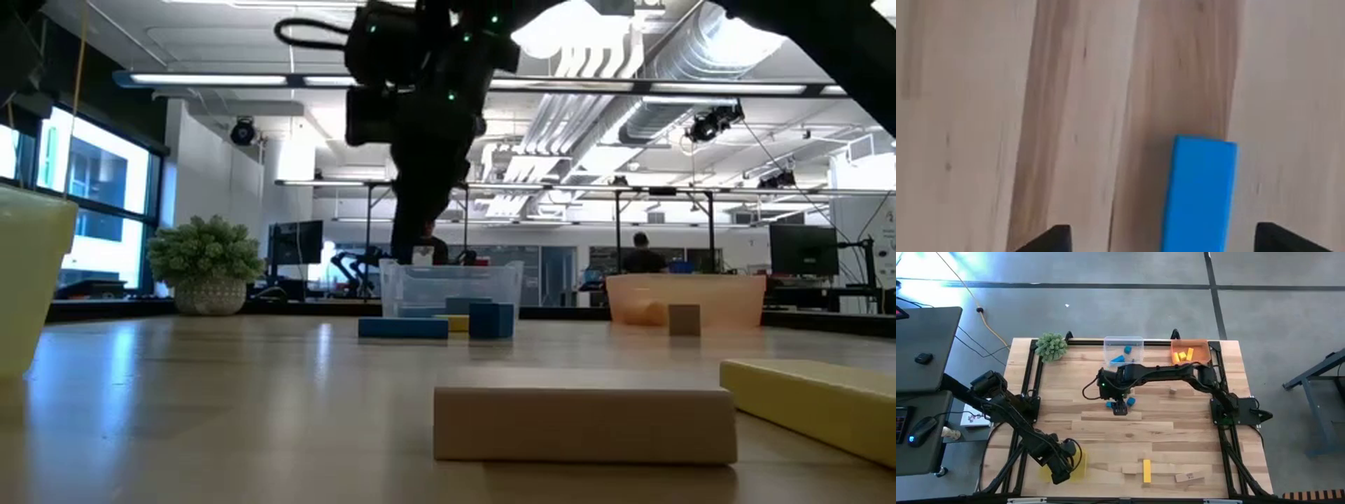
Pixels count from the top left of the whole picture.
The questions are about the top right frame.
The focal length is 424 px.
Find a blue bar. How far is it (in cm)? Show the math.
Pixel: (1195, 232)
Opposite edges: (1162, 230), (1227, 238)
Size in pixels = sqrt((1227 - 1162)^2 + (238 - 230)^2) = 65 px
Physical size ≈ 2.5 cm
Distance = focal length * physical size / size in pixels = 424 * 2.5 / 65 = 16.3 cm
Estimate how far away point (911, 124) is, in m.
0.184
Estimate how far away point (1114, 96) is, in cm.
17.9
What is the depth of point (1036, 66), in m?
0.181
